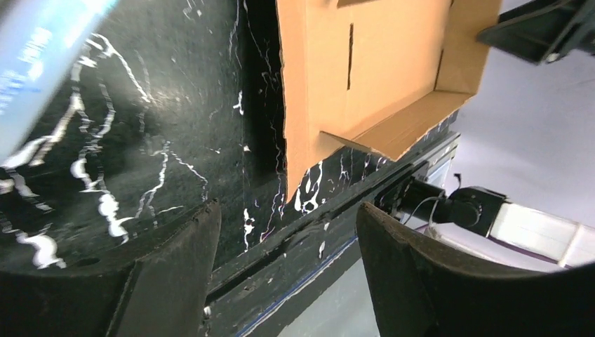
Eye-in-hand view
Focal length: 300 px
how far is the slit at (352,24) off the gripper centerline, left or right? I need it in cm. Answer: 5.6 cm to the right
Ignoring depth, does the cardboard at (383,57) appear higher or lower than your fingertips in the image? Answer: Higher
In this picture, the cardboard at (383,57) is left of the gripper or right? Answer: Right
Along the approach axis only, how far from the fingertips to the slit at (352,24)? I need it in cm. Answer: 19.1 cm
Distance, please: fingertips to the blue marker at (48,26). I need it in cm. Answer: 12.5 cm
